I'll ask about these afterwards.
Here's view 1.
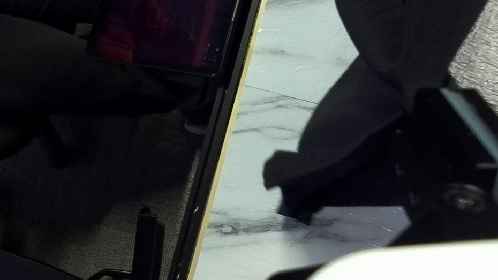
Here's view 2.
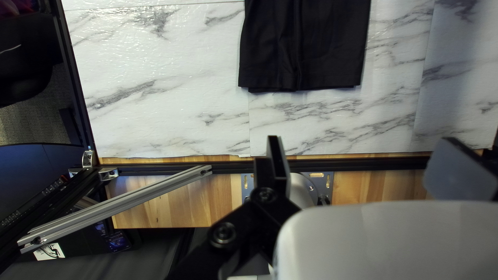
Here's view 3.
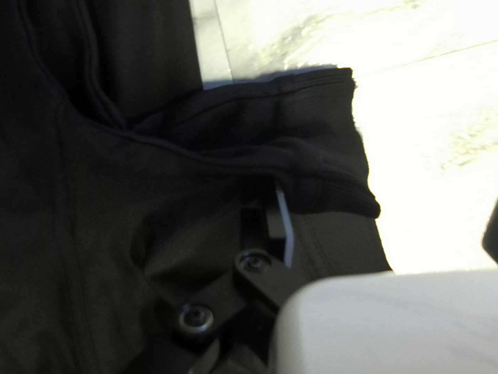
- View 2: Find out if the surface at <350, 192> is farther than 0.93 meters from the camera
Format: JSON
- {"value": false}
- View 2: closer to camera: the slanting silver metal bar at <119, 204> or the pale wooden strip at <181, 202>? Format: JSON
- {"value": "slanting silver metal bar"}
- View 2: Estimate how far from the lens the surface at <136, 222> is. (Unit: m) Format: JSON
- {"value_m": 0.61}
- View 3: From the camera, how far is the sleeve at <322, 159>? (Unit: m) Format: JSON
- {"value_m": 0.17}
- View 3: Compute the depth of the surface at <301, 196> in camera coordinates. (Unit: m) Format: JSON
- {"value_m": 0.18}
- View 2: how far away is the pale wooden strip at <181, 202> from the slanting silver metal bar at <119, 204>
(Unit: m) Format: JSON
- {"value_m": 0.17}
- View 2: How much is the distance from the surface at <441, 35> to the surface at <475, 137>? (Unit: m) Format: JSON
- {"value_m": 0.21}
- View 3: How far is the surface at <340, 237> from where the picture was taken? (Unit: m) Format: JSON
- {"value_m": 0.20}
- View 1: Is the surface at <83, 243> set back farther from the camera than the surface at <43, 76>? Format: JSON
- {"value": true}
